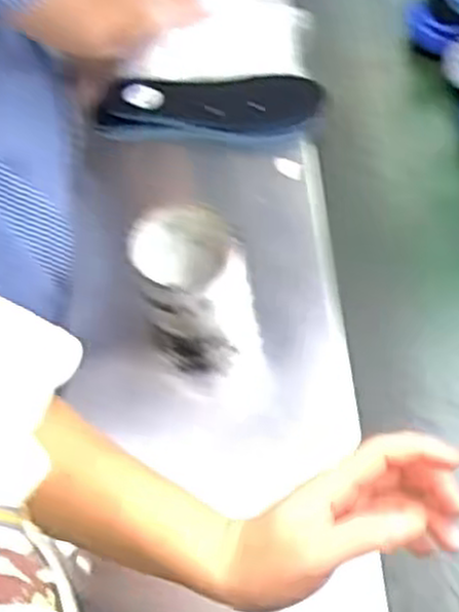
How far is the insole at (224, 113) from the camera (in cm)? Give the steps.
Edges: (95, 109), (321, 109)
Actual size: about 22.9 cm
Apparent size = 321 - 95 = 226 px
Focal length: about 810 px
Depth = focal length * actual size / apparent size = 810 * 22.9 / 226 = 82.1 cm
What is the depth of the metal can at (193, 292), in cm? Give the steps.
Edges: (170, 204), (224, 376)
Actual size: about 14.7 cm
Apparent size = sqrt((224 - 170)^2 + (376 - 204)^2) = 180 px
Depth = focal length * actual size / apparent size = 810 * 14.7 / 180 = 66.2 cm
